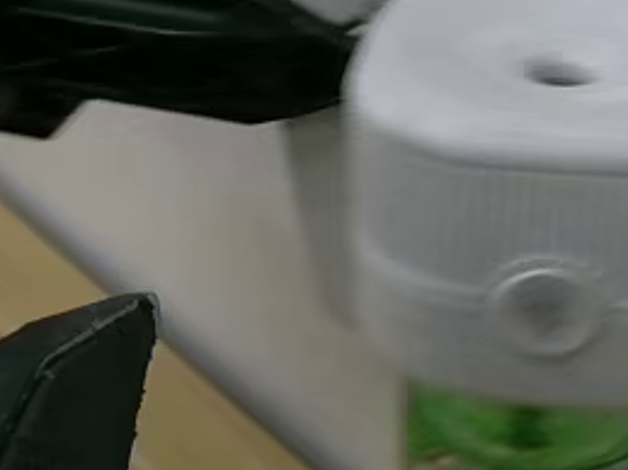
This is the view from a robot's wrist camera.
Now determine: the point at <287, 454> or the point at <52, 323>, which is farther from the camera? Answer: The point at <287, 454>
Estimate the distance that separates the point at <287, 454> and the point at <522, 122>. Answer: Approximately 341mm
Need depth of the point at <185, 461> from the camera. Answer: Approximately 430mm
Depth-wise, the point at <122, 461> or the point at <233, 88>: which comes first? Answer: The point at <122, 461>
